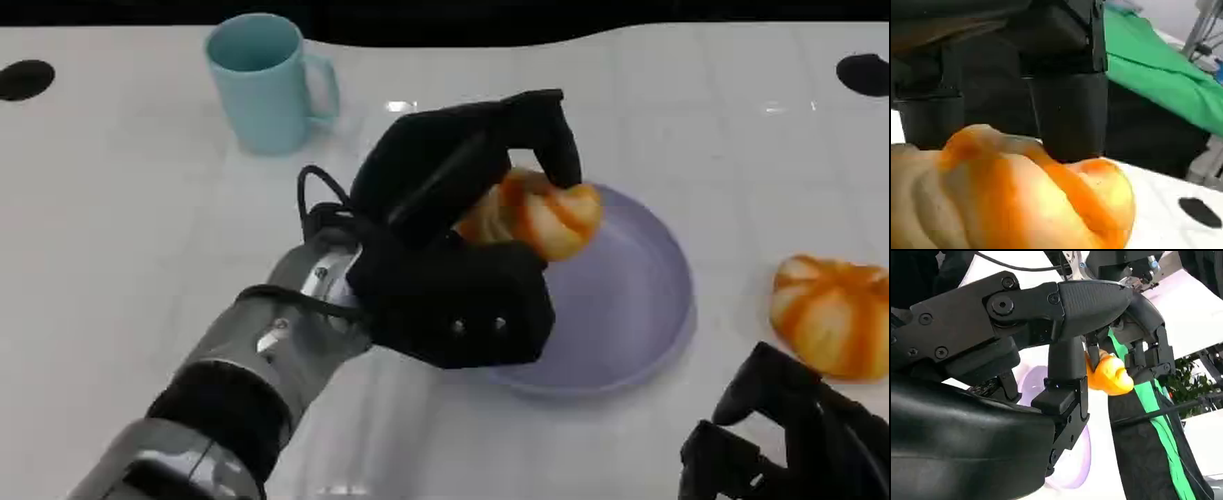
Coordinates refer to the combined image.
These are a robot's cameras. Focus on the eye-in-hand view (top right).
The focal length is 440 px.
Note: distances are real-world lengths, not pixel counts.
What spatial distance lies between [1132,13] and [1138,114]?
81.9cm

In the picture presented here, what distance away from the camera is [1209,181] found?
838mm

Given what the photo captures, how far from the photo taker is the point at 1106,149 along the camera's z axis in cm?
78.1

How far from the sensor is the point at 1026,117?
71.6 centimetres

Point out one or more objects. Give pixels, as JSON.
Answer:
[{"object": "held roll", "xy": [1014, 212]}]

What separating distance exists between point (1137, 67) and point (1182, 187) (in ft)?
0.771

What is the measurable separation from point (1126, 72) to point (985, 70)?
0.234 metres

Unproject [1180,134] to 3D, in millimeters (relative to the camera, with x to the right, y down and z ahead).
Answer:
(220, 18, 790)

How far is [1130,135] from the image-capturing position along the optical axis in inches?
30.57

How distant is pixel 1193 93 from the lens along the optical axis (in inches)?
30.15

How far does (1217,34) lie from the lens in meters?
1.319

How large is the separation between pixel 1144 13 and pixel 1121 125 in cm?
143.1

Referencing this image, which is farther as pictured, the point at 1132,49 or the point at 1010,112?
the point at 1132,49

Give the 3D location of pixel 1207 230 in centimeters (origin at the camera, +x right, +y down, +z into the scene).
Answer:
(18.0, 12.8, 52.7)

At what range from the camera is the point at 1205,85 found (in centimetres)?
80.7

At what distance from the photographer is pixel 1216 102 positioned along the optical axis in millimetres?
775
